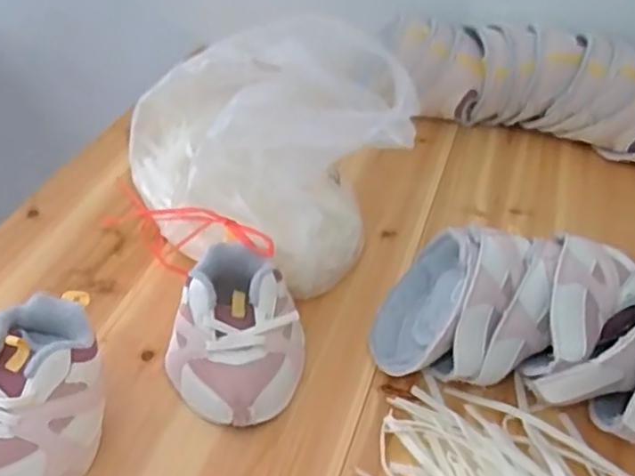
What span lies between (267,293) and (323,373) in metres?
0.076

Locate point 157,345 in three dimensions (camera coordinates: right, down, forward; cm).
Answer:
(-12.9, 8.7, 52.5)

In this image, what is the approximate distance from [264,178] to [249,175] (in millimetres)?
12

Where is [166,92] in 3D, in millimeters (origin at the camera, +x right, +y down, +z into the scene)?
(-152, -146, 650)

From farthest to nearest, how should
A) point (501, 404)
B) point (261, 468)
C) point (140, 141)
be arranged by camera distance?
1. point (140, 141)
2. point (501, 404)
3. point (261, 468)

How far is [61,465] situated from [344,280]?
277 mm

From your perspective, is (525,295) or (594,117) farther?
(594,117)

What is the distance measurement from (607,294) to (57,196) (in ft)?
1.672

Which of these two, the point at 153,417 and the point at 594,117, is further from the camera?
the point at 594,117

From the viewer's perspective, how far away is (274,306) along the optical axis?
19.69 inches

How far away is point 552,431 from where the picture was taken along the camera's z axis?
0.478 metres

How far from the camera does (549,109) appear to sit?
74.4cm

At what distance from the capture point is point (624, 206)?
693 mm

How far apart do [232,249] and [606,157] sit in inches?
18.20

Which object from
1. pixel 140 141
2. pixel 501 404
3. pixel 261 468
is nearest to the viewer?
pixel 261 468

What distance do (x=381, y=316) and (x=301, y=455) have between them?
0.473ft

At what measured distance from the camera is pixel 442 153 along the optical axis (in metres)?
0.755

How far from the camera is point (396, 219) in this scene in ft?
2.159

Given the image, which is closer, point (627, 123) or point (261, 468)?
point (261, 468)

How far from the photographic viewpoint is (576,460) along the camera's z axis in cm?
45.4

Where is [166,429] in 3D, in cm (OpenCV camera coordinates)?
(-10.8, 13.7, 46.8)

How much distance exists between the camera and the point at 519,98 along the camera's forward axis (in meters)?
0.750

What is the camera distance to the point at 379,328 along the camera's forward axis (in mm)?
545
